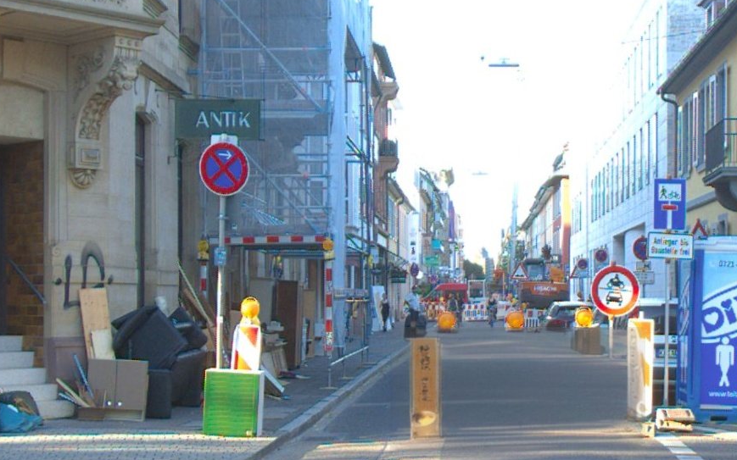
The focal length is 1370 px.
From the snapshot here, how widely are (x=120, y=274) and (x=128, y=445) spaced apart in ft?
14.2

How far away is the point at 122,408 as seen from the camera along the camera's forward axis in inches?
664

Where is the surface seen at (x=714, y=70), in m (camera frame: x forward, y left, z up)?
(36.93, -9.40, 4.14)

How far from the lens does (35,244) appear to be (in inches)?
685

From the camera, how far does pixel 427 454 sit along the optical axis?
13732mm

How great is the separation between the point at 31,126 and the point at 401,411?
6328 millimetres

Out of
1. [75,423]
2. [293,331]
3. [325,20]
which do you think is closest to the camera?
[75,423]

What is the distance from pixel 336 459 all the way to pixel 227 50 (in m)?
10.9

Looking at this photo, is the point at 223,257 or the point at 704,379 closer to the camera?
the point at 704,379

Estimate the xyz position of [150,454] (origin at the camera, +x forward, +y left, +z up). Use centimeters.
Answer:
(1317, 208, -205)

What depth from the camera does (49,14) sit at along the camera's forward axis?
15.8 metres

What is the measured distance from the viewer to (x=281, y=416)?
1786 cm

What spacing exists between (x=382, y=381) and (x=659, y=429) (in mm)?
10790

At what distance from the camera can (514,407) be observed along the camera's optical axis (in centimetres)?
1631

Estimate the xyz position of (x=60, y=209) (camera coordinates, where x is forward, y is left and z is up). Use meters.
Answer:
(17.16, 3.79, 0.23)

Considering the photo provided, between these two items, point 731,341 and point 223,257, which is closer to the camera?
point 731,341

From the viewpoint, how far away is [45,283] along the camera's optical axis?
17183 millimetres

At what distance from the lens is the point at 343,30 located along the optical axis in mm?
24516

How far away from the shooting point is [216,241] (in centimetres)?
2290

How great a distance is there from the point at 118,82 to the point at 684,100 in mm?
28963

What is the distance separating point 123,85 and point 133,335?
9.84 ft

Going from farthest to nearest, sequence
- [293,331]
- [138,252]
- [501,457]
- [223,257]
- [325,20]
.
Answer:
[293,331] > [223,257] > [325,20] > [138,252] > [501,457]

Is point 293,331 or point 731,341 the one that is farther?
point 293,331
